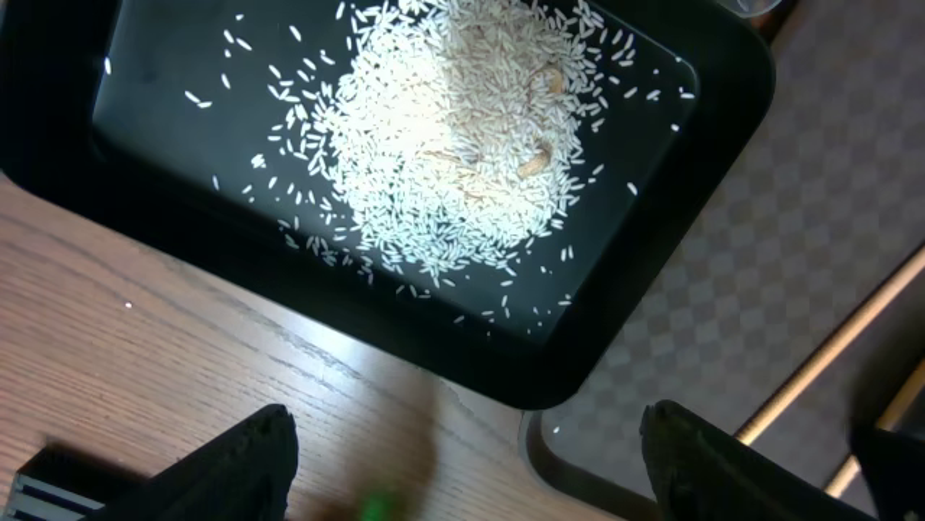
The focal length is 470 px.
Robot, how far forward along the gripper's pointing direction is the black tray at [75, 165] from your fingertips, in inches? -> 5.5 inches
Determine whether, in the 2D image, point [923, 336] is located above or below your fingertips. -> above
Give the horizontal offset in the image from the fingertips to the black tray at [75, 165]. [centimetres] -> 18.0 centimetres left
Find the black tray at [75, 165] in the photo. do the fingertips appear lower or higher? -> lower
